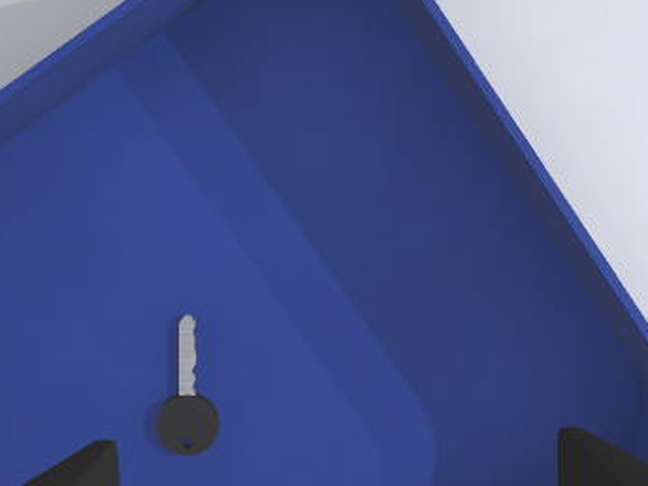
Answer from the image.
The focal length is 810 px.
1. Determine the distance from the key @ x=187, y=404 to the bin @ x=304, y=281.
6.2 cm.
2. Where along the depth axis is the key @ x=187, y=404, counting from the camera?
30.1 cm.
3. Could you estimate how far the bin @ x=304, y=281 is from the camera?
29.7 cm.
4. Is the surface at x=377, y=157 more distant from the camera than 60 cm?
No.
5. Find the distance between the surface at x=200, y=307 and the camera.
29.9 cm.
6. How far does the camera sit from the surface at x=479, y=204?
29.2 cm.
